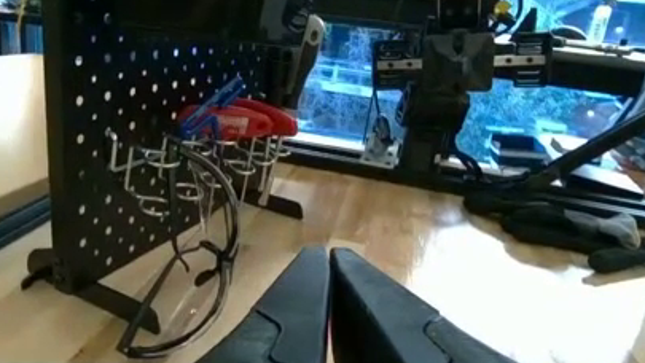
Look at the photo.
What's the 3D distance point (432,61) to point (634,242) (mm)? Reply in plain English.
Point (432,61) and point (634,242) sit about 318 millimeters from each other.
What's the 3D distance point (88,45) to point (142,145) (mm)? Reply in plain English.
Point (88,45) and point (142,145) sit about 95 millimeters from each other.
What's the 3D distance point (639,156) to point (217,328) (mm)? Reply in plain English.
Point (639,156) and point (217,328) sit about 700 millimeters from each other.
How far into the scene is point (406,258), counting from the camera (mm)? Reply in plain English.
Looking through the camera, point (406,258) is about 538 millimeters away.
Say whether point (639,156) is located less than 1400 millimeters from the camera that shot this.
Yes.
For this image, determine the depth of point (142,145). (Unit: mm) Reply in plain English.
Measured from the camera, point (142,145) is 385 millimeters away.
How much farther from the viewer is point (432,61) than point (88,45) (mm)? Reply in plain English.
Relative to the camera, point (432,61) is deeper than point (88,45) by 251 millimeters.
distance from camera to point (634,242) (mm)? Reply in plain English.
From the viewpoint of this photo, point (634,242) is 628 millimeters away.
